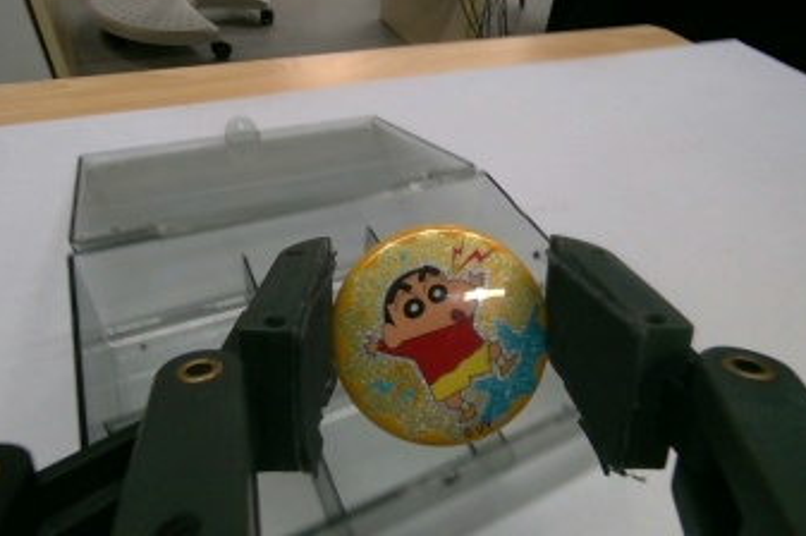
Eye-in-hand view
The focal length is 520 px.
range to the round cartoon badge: 91mm
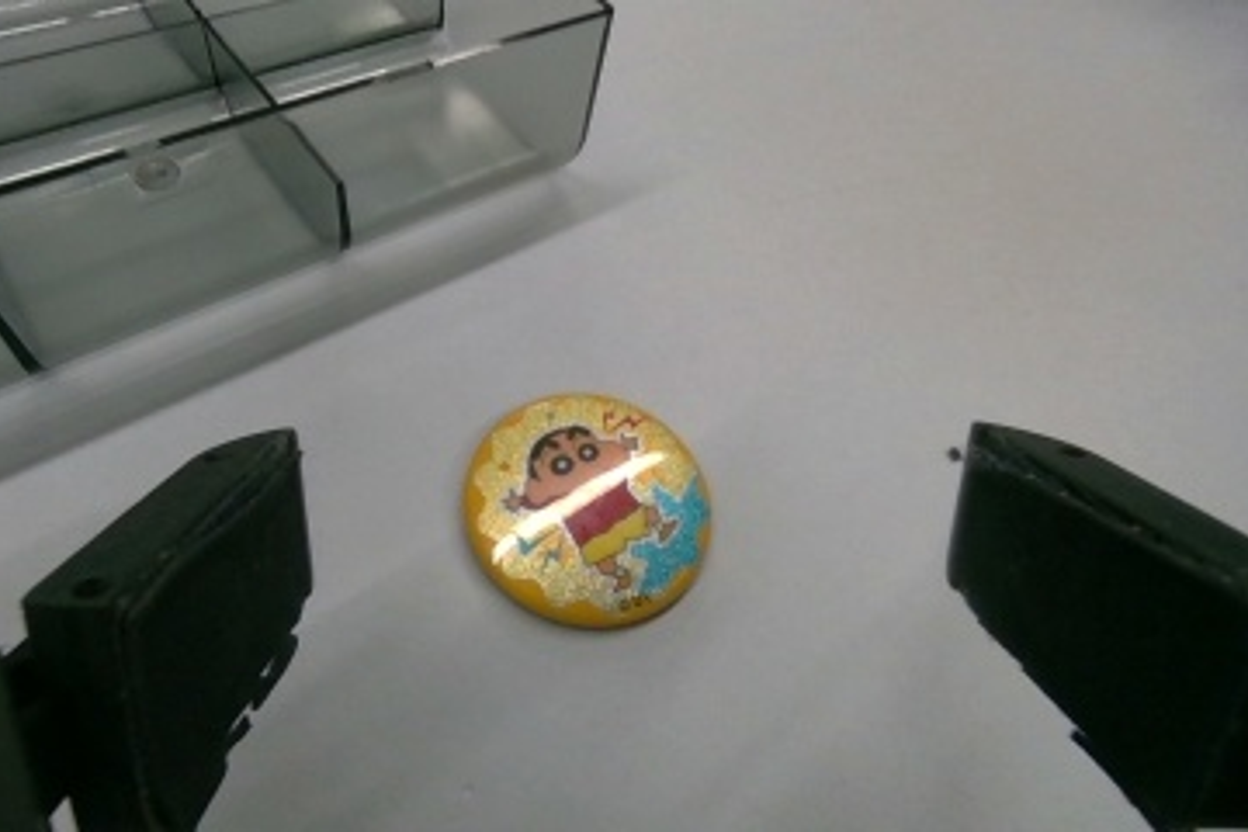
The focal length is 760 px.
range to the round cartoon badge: 133mm
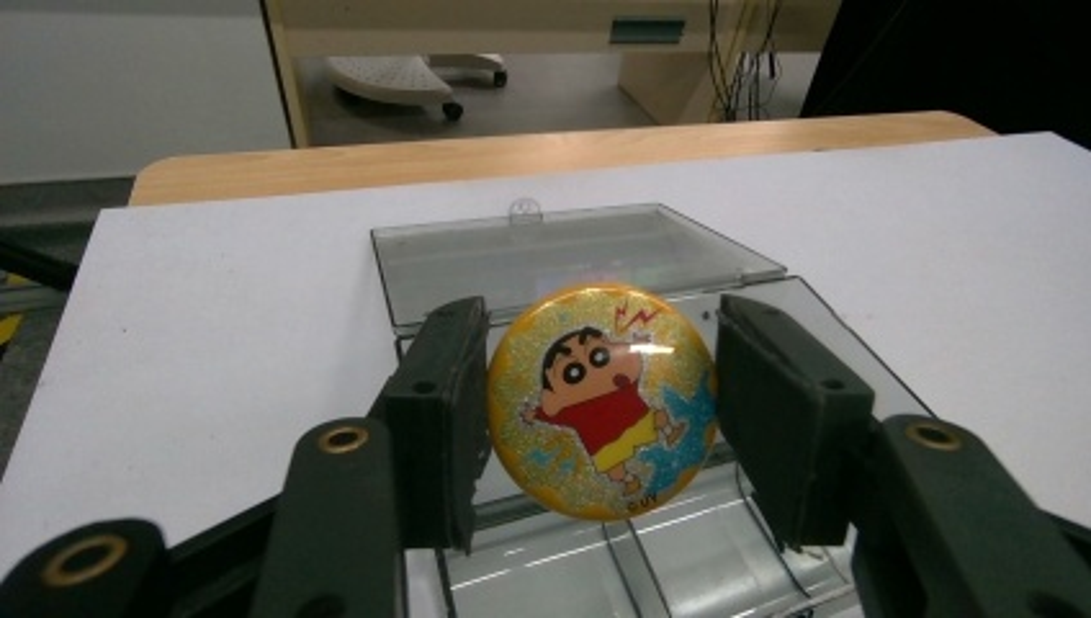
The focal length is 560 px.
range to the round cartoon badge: 91mm
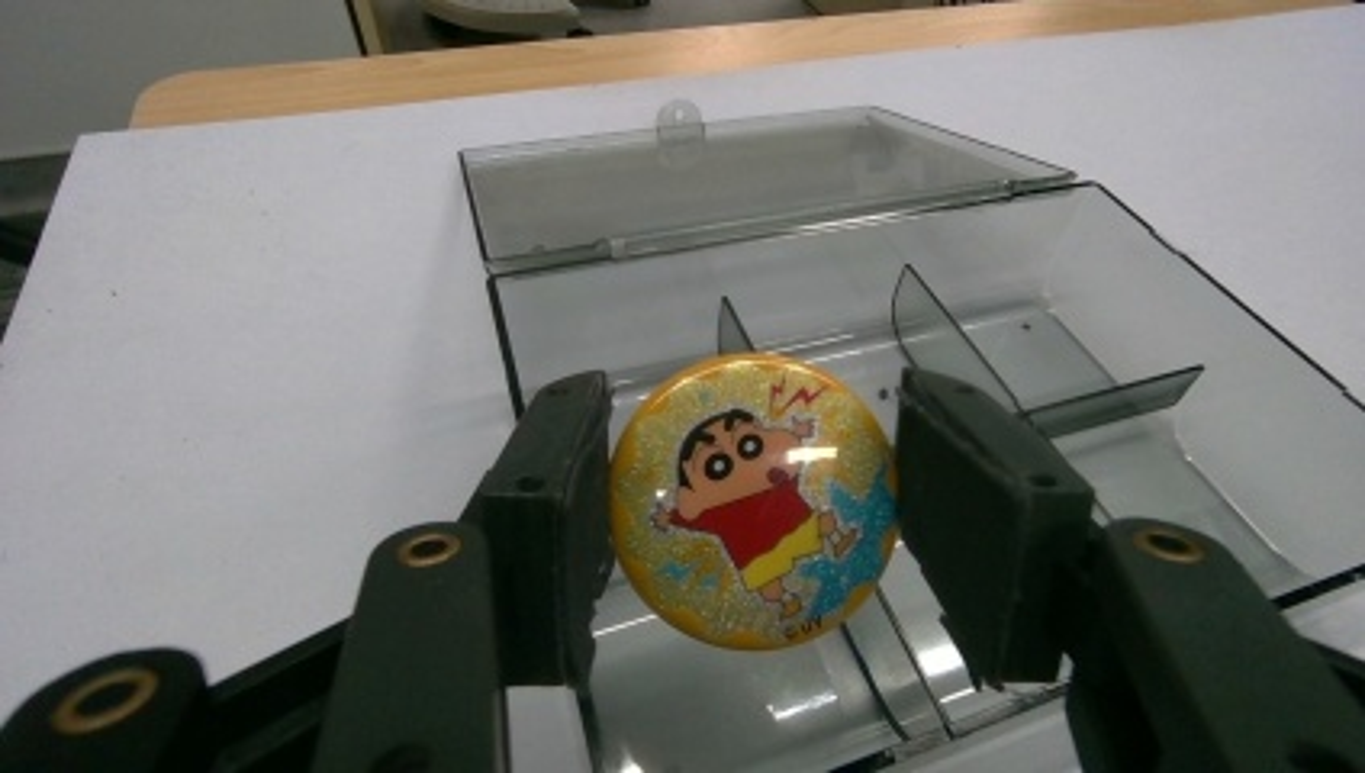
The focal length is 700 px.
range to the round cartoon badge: 90mm
